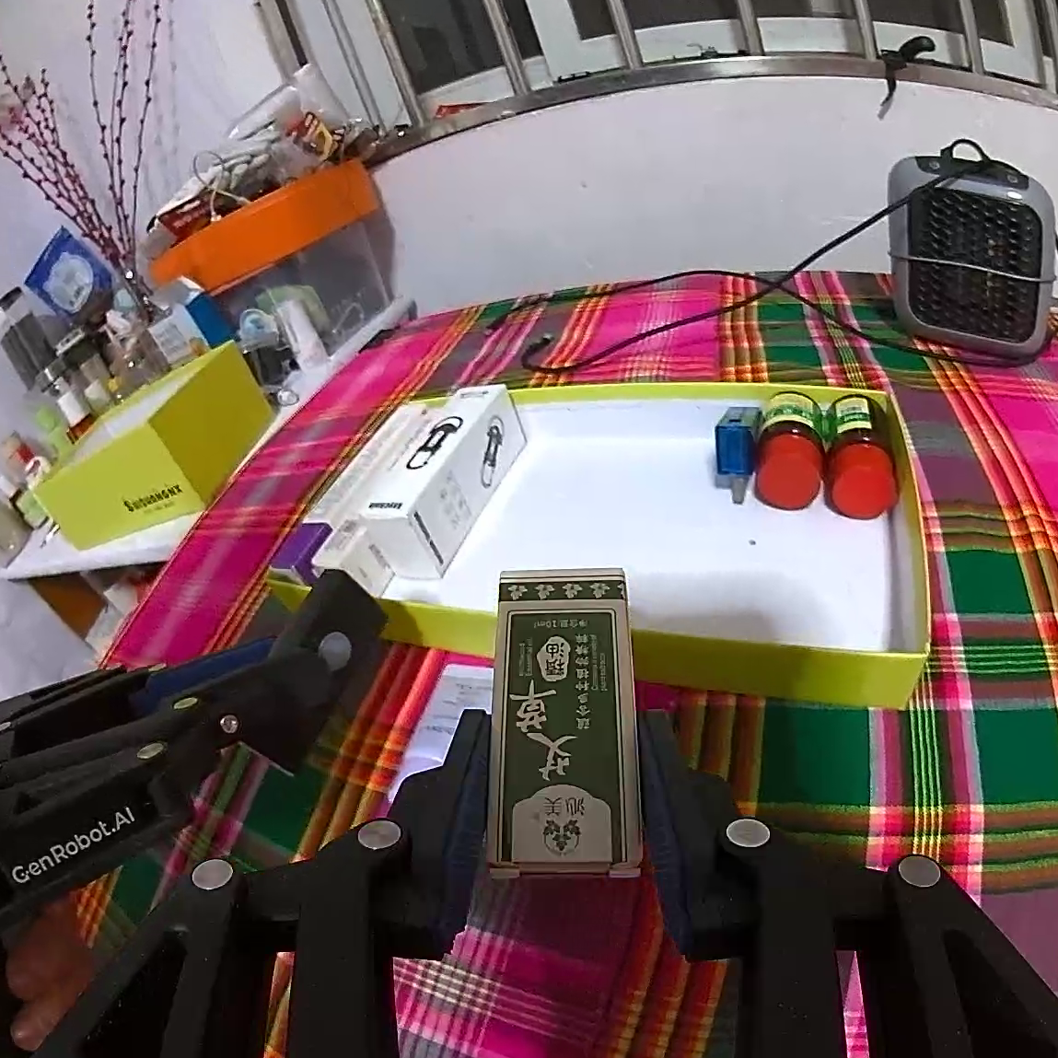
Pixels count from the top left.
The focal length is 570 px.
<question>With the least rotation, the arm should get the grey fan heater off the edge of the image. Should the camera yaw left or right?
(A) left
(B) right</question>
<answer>A</answer>
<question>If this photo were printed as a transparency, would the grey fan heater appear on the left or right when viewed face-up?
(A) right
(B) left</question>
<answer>A</answer>
